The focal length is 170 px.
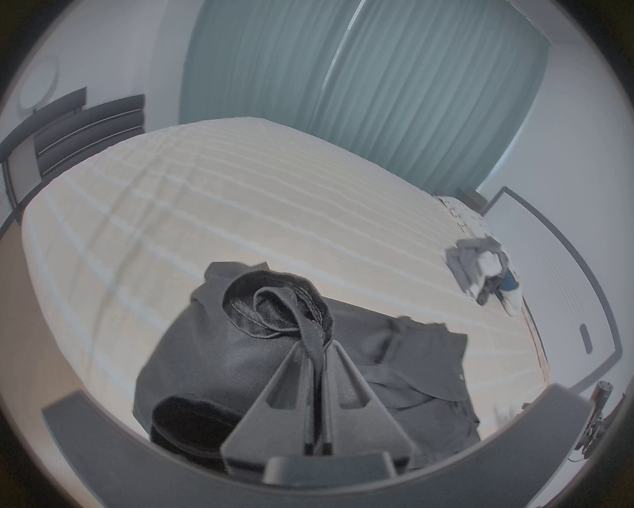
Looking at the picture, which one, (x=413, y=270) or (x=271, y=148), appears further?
(x=271, y=148)

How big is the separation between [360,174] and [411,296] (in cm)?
62.4

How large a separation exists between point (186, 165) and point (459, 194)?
1.995 meters

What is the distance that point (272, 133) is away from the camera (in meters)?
0.782

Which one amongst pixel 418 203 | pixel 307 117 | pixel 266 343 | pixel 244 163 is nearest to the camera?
pixel 266 343

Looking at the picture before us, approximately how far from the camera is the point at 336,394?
0.172 ft

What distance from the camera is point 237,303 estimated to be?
143 mm

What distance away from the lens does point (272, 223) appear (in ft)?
0.988

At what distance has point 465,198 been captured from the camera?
122.0 cm

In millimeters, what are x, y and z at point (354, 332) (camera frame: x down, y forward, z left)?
(97, 200, -48)

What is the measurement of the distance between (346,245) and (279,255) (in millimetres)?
136

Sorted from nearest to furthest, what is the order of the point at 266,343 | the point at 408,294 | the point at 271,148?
the point at 266,343, the point at 408,294, the point at 271,148

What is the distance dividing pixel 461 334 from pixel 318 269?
0.303m

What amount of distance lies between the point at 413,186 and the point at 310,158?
2.903ft

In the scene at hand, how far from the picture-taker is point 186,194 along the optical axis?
0.270 metres

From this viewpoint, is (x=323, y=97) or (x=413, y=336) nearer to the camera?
(x=413, y=336)

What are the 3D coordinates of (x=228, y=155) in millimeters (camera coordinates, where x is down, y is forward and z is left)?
(-294, 433, 264)

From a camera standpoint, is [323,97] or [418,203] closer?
[418,203]

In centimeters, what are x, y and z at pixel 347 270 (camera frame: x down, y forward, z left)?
(2.7, 28.7, -5.2)

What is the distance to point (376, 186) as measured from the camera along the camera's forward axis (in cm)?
70.3

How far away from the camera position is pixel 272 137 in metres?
0.713

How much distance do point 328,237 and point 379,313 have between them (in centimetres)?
16.5

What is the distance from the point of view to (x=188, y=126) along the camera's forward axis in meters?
0.539
